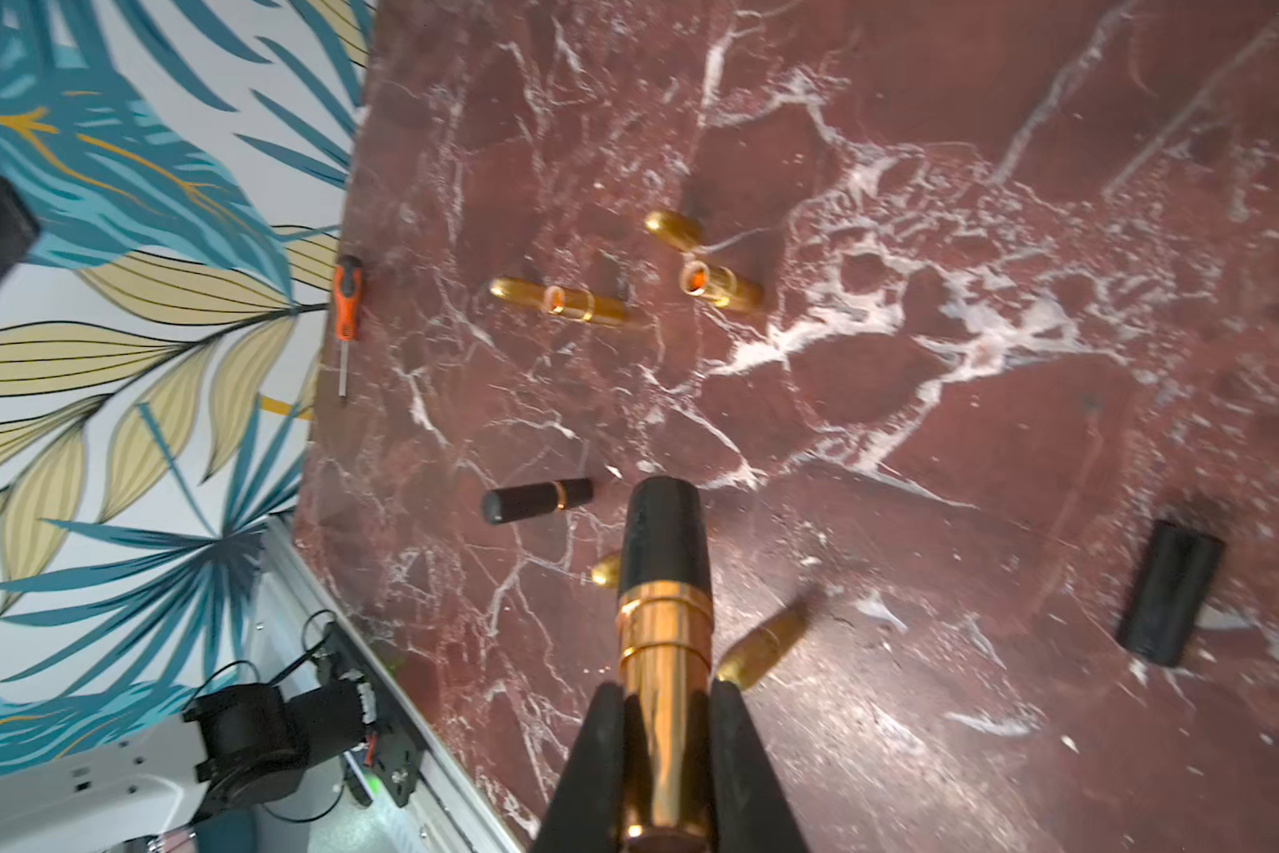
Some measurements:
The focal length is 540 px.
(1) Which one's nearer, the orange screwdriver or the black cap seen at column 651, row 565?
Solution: It looks like the black cap is nearer.
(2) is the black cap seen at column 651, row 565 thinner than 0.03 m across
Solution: yes
